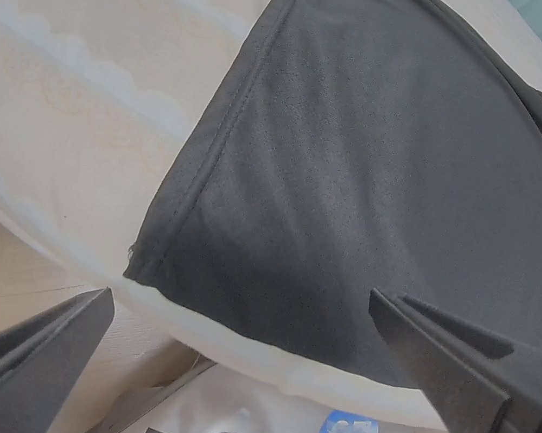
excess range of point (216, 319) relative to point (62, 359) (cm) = 5.1
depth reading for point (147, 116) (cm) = 11.1
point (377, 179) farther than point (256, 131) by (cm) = 2.0
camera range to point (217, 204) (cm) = 11.5
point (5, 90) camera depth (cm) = 8.5
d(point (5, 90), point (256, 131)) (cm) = 12.3
